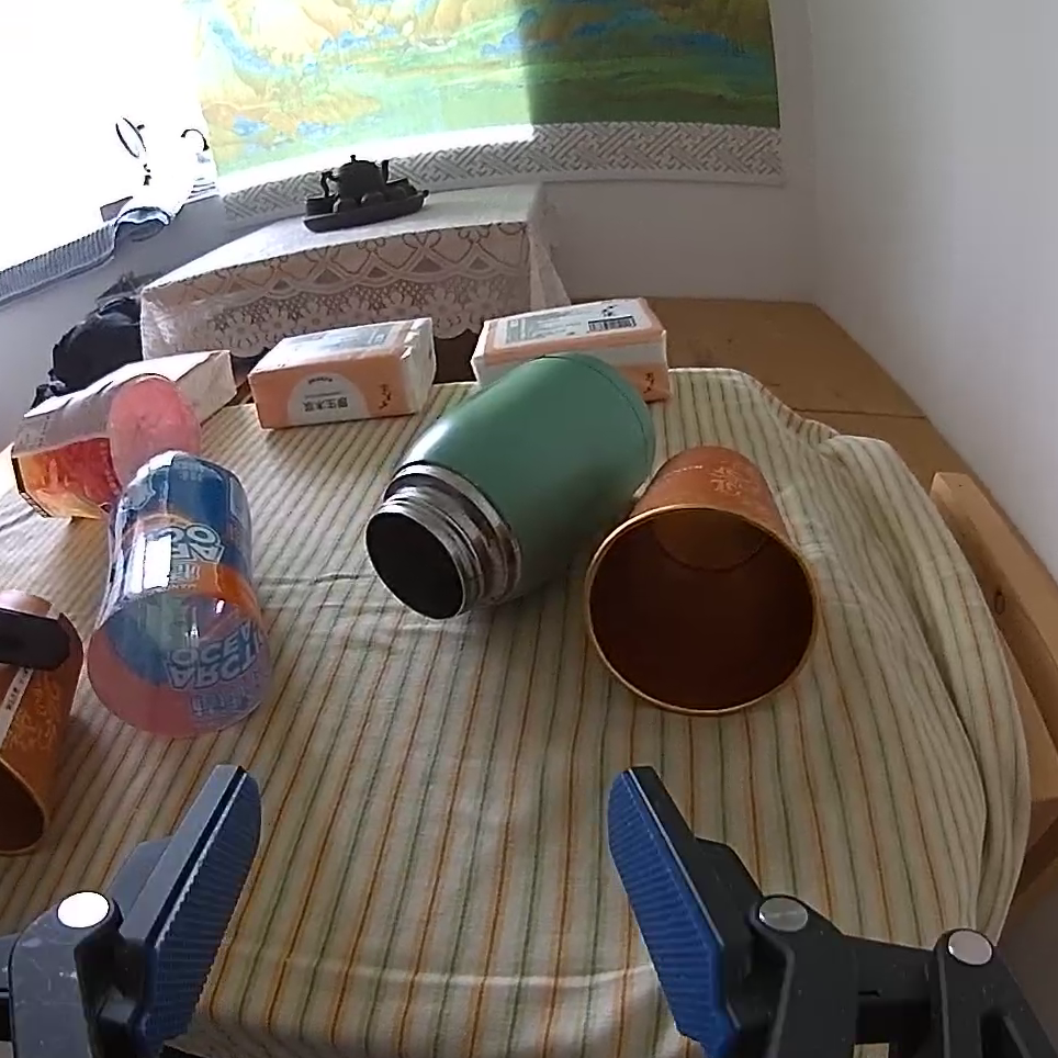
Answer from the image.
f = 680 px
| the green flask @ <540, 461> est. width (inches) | 3 |
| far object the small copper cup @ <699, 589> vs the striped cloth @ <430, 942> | small copper cup |
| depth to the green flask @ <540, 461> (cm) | 24 |
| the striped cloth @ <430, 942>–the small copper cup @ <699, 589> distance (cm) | 17 |
